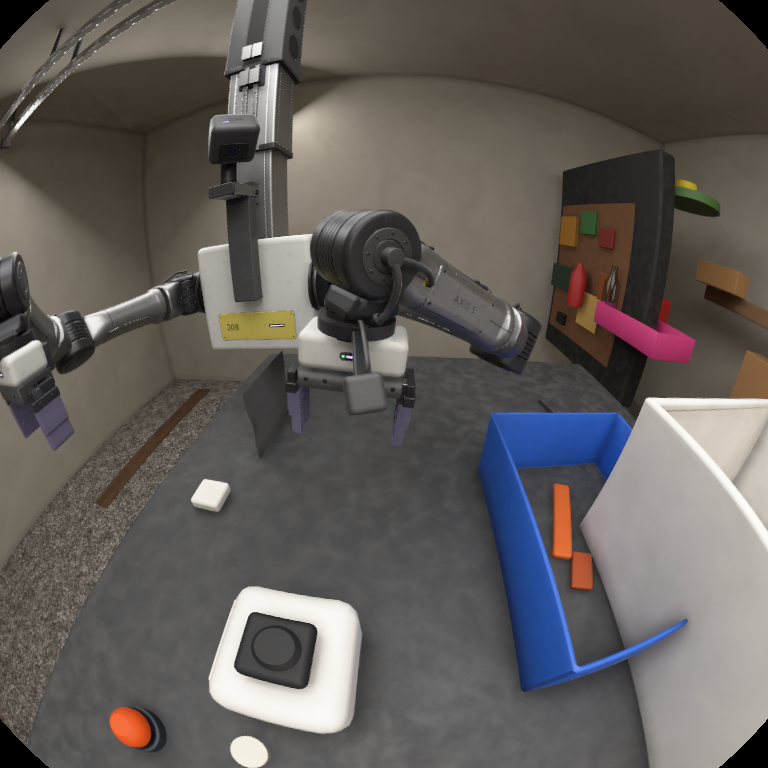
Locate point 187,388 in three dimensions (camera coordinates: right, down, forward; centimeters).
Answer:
(-197.0, 4.5, 264.8)

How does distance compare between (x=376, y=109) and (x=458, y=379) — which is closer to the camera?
(x=458, y=379)

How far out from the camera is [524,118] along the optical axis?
5.117 feet

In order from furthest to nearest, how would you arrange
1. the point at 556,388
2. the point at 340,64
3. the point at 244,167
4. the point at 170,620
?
the point at 340,64 > the point at 556,388 > the point at 244,167 > the point at 170,620

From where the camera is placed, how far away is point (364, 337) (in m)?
0.202

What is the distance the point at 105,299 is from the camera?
5.747 ft

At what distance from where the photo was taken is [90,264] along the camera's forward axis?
4.950 feet

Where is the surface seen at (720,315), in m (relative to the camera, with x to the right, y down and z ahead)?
(2.549, -0.519, 1.267)

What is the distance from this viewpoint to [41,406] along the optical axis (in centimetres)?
17.4

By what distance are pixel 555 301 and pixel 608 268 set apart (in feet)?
2.347

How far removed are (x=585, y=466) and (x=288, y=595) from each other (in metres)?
0.794

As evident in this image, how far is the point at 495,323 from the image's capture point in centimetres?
34.5

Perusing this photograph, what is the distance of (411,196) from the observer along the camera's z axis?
196.9 cm

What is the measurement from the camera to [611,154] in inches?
61.50

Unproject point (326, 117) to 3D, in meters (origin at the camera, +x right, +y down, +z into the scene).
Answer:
(-0.433, -2.008, 1.673)

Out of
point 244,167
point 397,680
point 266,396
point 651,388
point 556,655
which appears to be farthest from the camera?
point 651,388

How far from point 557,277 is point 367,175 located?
1604mm

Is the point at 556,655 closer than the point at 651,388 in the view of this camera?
Yes

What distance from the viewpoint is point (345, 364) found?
0.261m

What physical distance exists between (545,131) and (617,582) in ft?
9.078

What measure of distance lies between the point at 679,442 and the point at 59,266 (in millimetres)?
3074

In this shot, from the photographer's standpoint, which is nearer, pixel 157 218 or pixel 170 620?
pixel 170 620

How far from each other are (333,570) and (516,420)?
0.509 meters
